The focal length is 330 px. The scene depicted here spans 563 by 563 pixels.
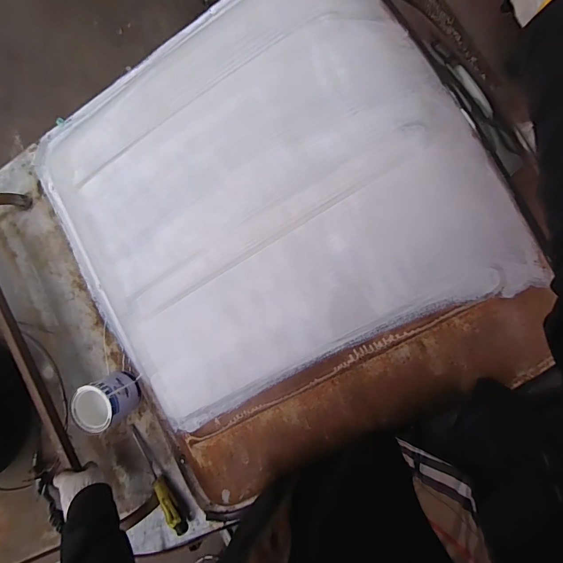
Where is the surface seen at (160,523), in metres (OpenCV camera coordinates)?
(-0.247, 0.495, 0.684)

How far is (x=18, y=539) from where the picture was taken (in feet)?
2.419

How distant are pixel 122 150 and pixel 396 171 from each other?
48.9 centimetres

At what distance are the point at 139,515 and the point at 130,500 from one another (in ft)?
0.301

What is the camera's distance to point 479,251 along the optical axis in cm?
51.1

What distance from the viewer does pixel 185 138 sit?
1.908 feet

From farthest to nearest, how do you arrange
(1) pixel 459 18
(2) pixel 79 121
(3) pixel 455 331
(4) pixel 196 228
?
(1) pixel 459 18 > (2) pixel 79 121 > (4) pixel 196 228 > (3) pixel 455 331

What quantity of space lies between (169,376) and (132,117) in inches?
18.90

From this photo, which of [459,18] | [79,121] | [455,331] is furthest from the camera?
[459,18]

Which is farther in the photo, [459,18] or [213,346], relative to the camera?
[459,18]

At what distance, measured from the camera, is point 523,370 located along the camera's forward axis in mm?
522

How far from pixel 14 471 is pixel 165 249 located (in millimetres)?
634

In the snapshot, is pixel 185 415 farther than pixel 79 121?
No

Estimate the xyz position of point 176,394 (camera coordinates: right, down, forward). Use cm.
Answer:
(-19.3, 20.7, 61.3)

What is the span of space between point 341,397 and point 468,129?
0.496 meters

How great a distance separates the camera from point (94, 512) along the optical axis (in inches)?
19.95

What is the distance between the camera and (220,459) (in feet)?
1.932

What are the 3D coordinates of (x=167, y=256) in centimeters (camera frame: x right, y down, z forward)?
(-19.9, -4.4, 58.5)

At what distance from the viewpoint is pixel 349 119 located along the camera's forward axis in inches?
20.74

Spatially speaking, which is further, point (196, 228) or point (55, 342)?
point (55, 342)

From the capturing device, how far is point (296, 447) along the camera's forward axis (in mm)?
557

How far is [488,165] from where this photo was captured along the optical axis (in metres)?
0.553

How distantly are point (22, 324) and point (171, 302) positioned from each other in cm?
39.8
